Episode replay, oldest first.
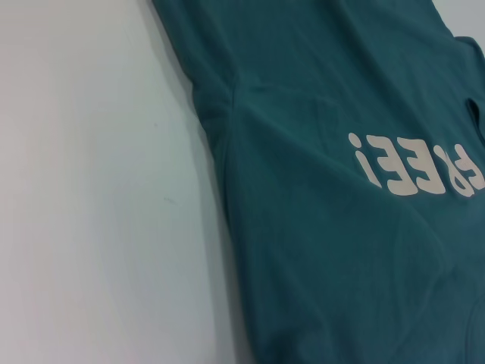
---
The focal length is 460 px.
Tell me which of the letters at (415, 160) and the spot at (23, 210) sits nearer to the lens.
the spot at (23, 210)

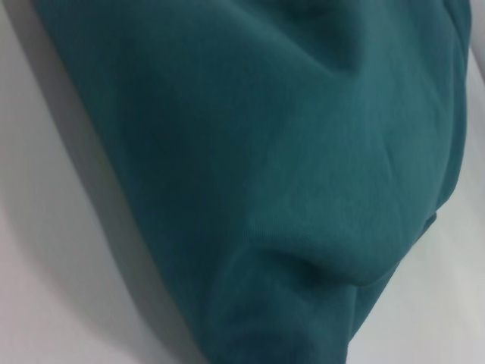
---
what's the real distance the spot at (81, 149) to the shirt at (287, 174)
roughly 7.5 centimeters

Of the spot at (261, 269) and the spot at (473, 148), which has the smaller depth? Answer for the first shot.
the spot at (261, 269)

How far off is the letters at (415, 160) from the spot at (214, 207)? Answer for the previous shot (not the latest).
roughly 20.8 centimeters

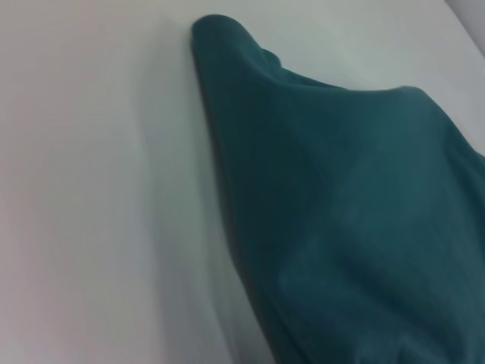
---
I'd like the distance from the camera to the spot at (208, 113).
roughly 26.8 centimeters

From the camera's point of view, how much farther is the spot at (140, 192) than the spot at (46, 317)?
roughly 5.0 centimeters

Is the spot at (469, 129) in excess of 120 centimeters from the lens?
no

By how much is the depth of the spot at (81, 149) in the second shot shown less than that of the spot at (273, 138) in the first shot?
9.8 centimeters

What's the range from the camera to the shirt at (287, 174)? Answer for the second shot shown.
roughly 16.2 centimeters

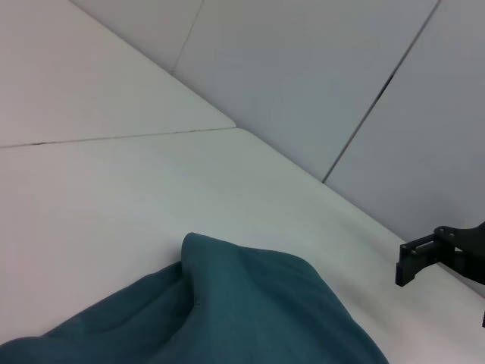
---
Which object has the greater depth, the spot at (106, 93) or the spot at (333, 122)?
the spot at (333, 122)

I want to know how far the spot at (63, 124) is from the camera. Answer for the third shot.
roughly 20.7 centimeters

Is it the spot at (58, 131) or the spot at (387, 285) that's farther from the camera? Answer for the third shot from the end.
the spot at (387, 285)

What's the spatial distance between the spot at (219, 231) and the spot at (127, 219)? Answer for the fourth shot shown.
roughly 11.0 centimeters

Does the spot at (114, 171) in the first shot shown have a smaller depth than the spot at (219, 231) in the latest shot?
yes

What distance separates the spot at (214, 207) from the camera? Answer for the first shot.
roughly 24.1 centimeters

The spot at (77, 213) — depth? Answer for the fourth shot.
roughly 40.4 centimeters

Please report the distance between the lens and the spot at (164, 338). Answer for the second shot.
roughly 17.2 centimeters

